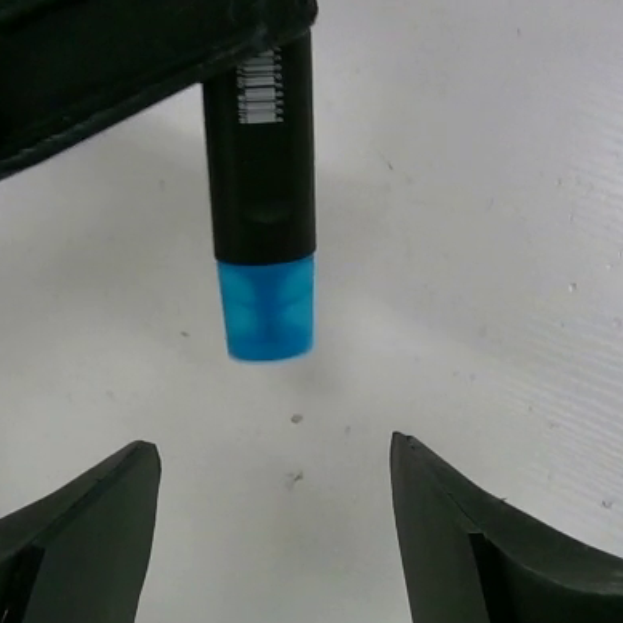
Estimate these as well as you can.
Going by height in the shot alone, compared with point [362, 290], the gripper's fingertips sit lower.
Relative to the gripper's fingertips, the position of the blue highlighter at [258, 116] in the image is higher.
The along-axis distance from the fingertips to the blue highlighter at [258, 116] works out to 4.7 centimetres.
